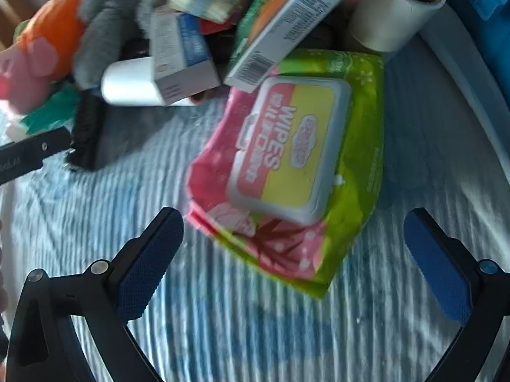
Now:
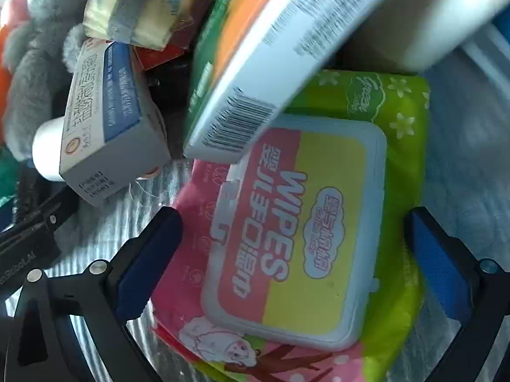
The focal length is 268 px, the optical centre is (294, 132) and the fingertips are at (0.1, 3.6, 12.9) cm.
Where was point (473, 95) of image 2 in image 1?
[427, 69]
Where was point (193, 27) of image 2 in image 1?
[240, 13]
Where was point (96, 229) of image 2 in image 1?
[143, 141]
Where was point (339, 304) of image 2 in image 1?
[309, 186]
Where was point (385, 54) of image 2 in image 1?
[358, 40]
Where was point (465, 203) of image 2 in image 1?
[415, 137]
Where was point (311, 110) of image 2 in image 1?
[305, 72]
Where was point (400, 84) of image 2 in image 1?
[362, 55]
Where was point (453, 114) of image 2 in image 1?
[407, 75]
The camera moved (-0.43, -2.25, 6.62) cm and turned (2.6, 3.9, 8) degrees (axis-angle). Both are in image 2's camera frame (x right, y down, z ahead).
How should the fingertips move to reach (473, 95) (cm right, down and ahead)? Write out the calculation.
Match in image 1: (427, 69)
Lens distortion: too large to triangulate
Estimated depth ≈ 14.3 cm
Right of the camera ≈ 11.5 cm
Down from the camera ≈ -2.4 cm
From the fingertips = (right, down, depth) - fingertips = (11.5, -2.4, 14.3) - (0.1, 3.6, 12.9) = (11.4, -6.0, 1.4) cm
Between the fingers? no
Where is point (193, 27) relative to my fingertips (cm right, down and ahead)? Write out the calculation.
Match in image 1: (240, 13)
Lens distortion: too large to triangulate
Estimated depth ≈ 11.3 cm
Right of the camera ≈ -4.7 cm
Down from the camera ≈ -4.9 cm
From the fingertips = (right, down, depth) - fingertips = (-4.7, -4.9, 11.3) - (0.1, 3.6, 12.9) = (-4.8, -8.5, -1.6) cm
Between the fingers? no
